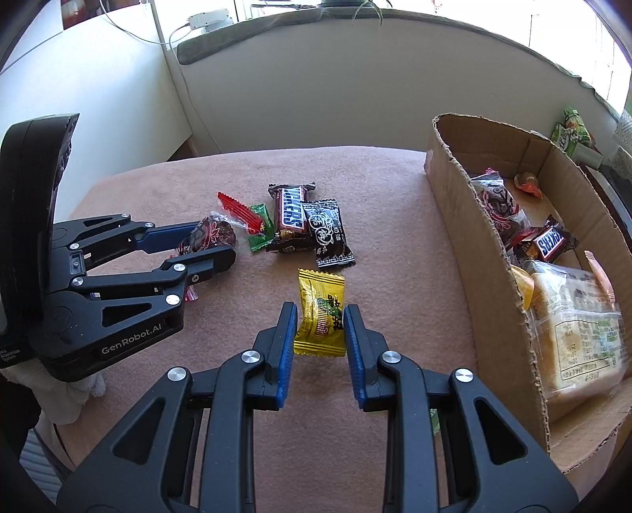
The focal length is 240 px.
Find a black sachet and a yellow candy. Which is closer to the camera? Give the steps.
Black sachet: at (330, 233), depth ≈ 16.2 cm
Yellow candy: at (320, 312), depth ≈ 11.5 cm
Depths: 11.5 < 16.2
Closer to the camera: yellow candy
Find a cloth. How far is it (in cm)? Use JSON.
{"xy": [395, 237], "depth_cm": 17.6}
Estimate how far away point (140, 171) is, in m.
0.305
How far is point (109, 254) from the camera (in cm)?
12.3
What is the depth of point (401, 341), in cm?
13.0
